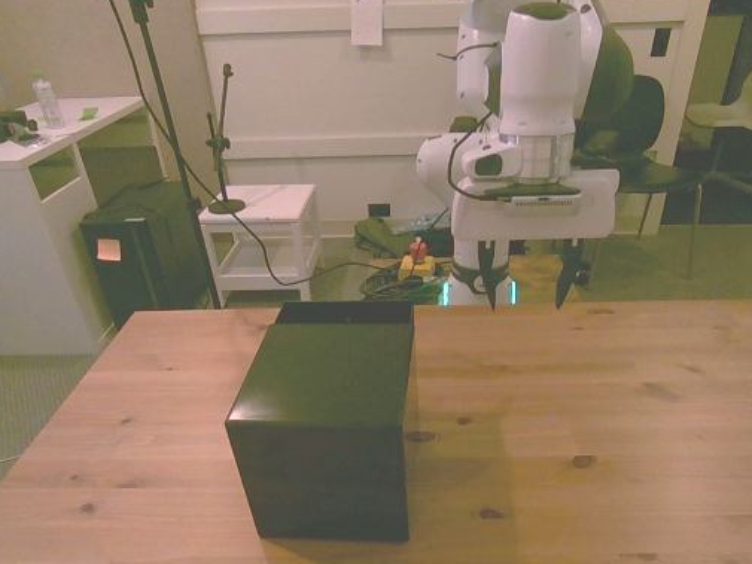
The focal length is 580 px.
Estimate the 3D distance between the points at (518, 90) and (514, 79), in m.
0.012
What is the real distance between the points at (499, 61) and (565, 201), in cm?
17.7
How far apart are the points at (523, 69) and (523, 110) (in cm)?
4.1
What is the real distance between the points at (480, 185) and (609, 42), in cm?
22.9
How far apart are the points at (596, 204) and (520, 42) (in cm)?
20.2
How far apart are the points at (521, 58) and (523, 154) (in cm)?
9.6
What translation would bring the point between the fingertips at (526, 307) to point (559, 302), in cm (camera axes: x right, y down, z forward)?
3.9, -0.5, -1.6
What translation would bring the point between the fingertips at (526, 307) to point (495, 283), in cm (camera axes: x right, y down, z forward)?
-4.6, -2.9, -2.4
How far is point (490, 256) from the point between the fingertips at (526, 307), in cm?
9.1
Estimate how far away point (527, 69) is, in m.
0.611
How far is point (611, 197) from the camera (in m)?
0.686
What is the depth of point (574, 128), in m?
0.650
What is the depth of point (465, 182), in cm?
68.8
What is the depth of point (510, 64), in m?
0.625
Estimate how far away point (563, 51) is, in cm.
60.1
